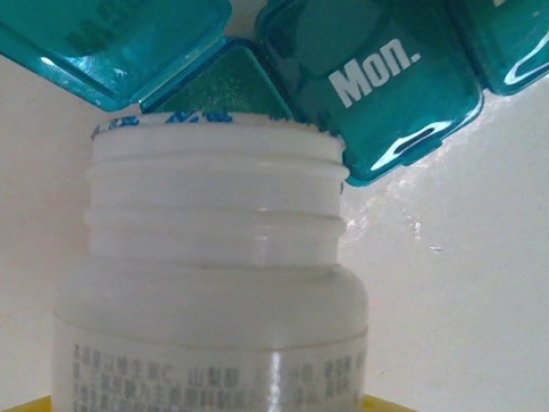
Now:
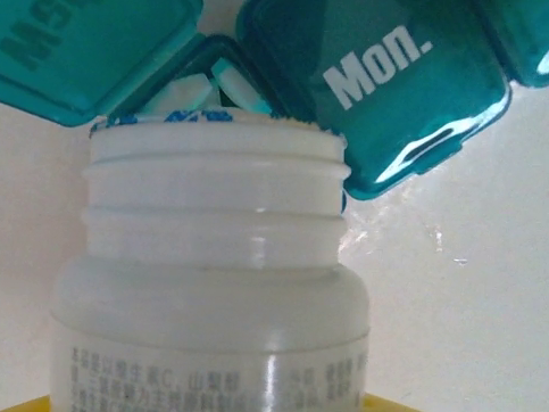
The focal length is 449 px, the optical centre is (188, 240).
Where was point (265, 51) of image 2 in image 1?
[280, 54]
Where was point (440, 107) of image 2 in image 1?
[424, 109]
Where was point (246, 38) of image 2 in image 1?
[265, 42]
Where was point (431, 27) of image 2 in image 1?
[420, 41]
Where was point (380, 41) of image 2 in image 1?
[377, 51]
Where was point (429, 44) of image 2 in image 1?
[417, 55]
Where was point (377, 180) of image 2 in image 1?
[371, 169]
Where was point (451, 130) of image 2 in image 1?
[433, 129]
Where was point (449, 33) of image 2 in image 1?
[434, 47]
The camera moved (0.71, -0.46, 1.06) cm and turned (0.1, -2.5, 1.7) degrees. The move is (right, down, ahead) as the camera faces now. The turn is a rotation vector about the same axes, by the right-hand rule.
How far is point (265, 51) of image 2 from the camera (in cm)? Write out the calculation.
Same point in image 1: (280, 54)
Lens distortion: small
Without the rotation = (280, 54) rotated by (-0.1, 2.5, -1.7) degrees = (295, 50)
Shift in x = 295 − 265 = 30 px
Pixels from centre = 295 − 188 = 107 px
Depth = (focal length × move right − pixels from centre × move ahead) / shift = (449 × 0.71 − 107 × 1.06) / 30 = (318.79 − 113.42) / 30 = 205.37 / 30 = 6.8 cm
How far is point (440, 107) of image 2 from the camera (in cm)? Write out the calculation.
Same point in image 1: (424, 109)
Lens distortion: small
Without the rotation = (424, 109) rotated by (-0.1, 2.5, -1.7) degrees = (445, 99)
Shift in y = 99 − 107 = -8 px, too small to triangulate
Depth by eye ≈ 6.8 cm
